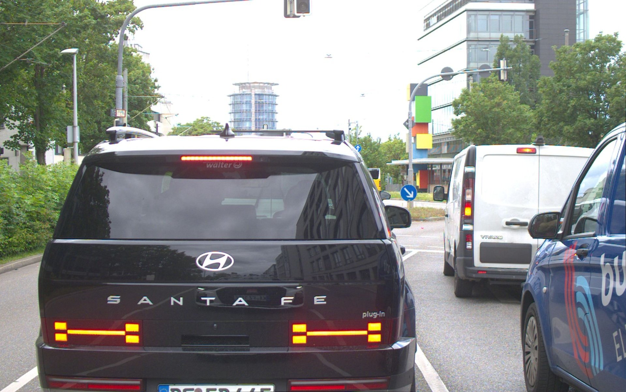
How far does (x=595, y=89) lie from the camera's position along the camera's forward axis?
64829 mm

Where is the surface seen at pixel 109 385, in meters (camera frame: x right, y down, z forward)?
(-0.88, 0.84, 4.88)

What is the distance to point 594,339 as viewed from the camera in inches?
243

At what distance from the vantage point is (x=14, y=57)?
42263 mm

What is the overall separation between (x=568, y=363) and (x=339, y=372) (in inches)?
99.6

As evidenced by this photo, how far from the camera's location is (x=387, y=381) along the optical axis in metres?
4.87

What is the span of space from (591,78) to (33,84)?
104 feet

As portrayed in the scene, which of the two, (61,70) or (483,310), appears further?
(61,70)

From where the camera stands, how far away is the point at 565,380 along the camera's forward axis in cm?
706

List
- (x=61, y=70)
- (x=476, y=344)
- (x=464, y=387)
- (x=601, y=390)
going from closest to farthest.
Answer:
(x=601, y=390)
(x=464, y=387)
(x=476, y=344)
(x=61, y=70)

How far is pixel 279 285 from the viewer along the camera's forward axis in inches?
191

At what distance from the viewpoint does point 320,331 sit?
16.1 feet

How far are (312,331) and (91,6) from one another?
154 ft

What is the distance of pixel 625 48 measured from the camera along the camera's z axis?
6500cm

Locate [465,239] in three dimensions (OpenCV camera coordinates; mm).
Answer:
(2022, 622, 14660)

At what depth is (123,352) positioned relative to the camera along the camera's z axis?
496 cm

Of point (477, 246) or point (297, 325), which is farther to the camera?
point (477, 246)

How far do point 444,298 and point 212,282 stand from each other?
374 inches

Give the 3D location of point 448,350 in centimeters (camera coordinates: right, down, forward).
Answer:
(122, 139, 995)

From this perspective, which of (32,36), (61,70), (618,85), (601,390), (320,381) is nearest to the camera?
(320,381)

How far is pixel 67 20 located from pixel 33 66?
3.99 m

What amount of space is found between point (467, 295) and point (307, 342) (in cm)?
942

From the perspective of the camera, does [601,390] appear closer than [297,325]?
No
